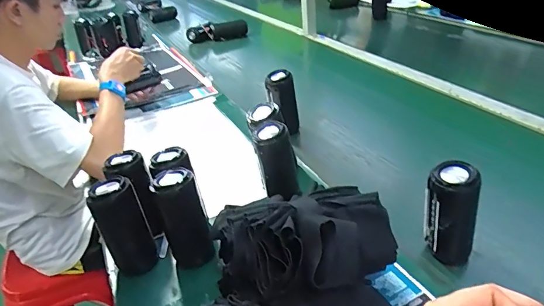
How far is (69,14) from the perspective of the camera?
1.766m

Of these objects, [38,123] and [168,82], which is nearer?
[38,123]

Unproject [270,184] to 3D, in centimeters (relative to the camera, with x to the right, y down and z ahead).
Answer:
(-0.2, 5.2, 66.8)

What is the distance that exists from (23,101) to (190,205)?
39.3cm

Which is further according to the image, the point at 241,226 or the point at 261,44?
the point at 261,44

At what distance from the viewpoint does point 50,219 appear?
0.916 metres

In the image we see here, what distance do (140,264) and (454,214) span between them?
0.451 meters

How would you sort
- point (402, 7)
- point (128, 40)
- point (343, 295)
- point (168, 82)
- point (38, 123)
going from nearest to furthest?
point (343, 295) → point (38, 123) → point (168, 82) → point (128, 40) → point (402, 7)

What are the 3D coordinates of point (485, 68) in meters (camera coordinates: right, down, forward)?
(0.782, -0.312, 1.461)

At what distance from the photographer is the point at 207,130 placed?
110.1 centimetres

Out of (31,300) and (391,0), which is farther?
(391,0)

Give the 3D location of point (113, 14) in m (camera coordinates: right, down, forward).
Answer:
(-0.525, -0.459, 1.322)

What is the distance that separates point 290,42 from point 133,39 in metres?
0.572

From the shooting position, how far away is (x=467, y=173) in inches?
20.02

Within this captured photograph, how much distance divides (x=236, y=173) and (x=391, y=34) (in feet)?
3.058

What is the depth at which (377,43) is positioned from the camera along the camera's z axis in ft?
5.431

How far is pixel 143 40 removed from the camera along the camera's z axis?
4.726 ft

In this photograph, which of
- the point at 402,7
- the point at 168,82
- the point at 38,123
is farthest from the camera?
the point at 402,7

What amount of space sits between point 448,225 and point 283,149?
262 mm

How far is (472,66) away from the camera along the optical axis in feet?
4.879

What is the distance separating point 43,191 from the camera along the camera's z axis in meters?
0.877

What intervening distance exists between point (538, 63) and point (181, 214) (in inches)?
51.23

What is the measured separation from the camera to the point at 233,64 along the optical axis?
1356 millimetres
